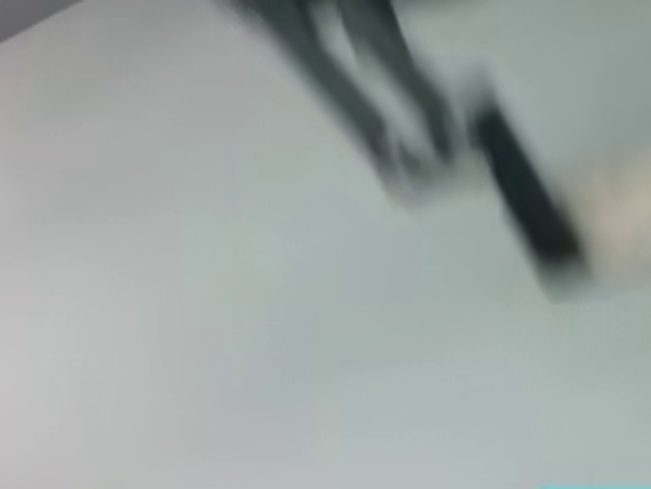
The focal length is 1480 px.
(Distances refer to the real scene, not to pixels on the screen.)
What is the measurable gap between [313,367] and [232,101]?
0.17 meters

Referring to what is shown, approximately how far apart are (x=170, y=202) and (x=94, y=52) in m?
0.14

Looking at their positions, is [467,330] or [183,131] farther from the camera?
[183,131]

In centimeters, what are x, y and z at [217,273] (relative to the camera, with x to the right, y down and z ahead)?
(-3.5, 1.0, 49.2)

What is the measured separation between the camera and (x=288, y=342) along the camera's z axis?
0.45m

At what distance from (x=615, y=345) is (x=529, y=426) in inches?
1.26

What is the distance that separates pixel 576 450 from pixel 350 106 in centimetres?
10.3

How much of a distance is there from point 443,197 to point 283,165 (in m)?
0.08

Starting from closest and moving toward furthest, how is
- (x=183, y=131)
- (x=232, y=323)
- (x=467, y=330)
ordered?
(x=467, y=330)
(x=232, y=323)
(x=183, y=131)

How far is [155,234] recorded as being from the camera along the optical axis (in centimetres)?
52.7

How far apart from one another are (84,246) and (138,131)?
0.07 meters

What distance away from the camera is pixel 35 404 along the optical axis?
1.587 ft

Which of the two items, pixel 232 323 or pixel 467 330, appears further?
pixel 232 323

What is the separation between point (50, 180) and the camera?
588 mm

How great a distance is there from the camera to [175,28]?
64.2 centimetres

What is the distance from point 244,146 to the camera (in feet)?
1.79

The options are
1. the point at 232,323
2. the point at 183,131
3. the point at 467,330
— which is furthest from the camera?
the point at 183,131

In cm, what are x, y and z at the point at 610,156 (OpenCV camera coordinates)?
(8.6, -2.7, 44.3)

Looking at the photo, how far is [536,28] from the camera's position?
0.52 meters

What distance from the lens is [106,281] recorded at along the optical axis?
51.9 centimetres

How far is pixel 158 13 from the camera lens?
660 millimetres

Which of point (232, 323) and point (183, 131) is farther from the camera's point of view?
point (183, 131)

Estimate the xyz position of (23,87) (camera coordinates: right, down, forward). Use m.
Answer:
(-0.127, -0.067, 0.662)
